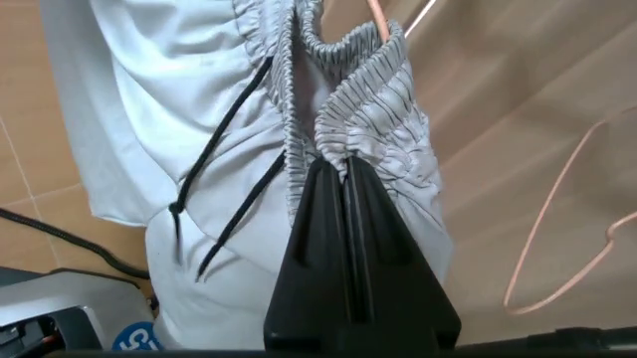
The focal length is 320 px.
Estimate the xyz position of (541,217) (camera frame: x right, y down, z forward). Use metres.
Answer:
(0.428, 0.068, 0.609)

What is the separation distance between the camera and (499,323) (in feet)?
2.586

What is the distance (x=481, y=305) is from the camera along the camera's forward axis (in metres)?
0.804

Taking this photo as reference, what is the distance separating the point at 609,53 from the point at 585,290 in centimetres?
43.9

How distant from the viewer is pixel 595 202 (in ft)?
1.796

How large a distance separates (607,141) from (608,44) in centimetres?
14.8

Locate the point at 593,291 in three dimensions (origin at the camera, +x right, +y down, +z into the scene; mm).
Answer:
(526, 209, 607)

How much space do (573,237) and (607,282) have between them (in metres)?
0.099

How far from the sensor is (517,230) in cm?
66.3

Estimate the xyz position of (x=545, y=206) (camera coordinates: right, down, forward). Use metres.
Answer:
(0.419, 0.045, 0.586)

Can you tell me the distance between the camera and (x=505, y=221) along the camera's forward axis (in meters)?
0.674

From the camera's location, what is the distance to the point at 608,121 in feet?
1.615

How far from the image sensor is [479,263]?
759 millimetres

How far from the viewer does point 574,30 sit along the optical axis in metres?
0.470

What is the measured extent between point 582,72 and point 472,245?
0.418 metres

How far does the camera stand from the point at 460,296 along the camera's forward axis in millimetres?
840
